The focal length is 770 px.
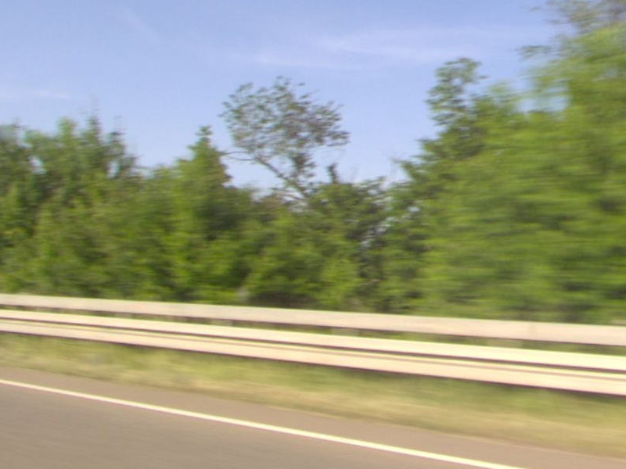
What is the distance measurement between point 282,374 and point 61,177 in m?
16.4

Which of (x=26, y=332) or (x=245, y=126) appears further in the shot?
(x=245, y=126)

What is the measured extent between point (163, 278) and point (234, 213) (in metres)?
2.11

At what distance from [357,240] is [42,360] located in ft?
67.4

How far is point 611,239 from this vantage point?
9.07m

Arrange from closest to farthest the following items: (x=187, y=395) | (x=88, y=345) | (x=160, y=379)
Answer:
(x=187, y=395) → (x=160, y=379) → (x=88, y=345)

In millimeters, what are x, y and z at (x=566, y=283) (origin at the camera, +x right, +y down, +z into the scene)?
(3244, 607, 9502)

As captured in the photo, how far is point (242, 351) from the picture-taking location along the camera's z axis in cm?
907

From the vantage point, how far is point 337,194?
1194 inches

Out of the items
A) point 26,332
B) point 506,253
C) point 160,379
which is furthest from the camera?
point 26,332

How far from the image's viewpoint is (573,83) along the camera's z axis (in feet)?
33.7

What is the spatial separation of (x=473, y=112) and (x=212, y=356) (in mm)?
19648

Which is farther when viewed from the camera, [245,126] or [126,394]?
[245,126]

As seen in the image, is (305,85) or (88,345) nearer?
(88,345)

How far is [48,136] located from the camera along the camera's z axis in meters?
23.4

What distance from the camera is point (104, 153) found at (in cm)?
2328

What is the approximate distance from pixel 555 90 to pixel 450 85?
1591 cm

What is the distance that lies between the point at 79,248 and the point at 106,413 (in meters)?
9.32

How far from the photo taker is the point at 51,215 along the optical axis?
1986cm

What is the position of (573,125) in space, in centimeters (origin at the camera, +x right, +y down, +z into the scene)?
(351, -143, 996)

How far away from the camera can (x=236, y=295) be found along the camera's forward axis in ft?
50.4

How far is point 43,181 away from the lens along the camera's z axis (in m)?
22.3

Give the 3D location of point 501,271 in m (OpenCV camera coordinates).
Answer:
(2.60, 0.50, 10.37)
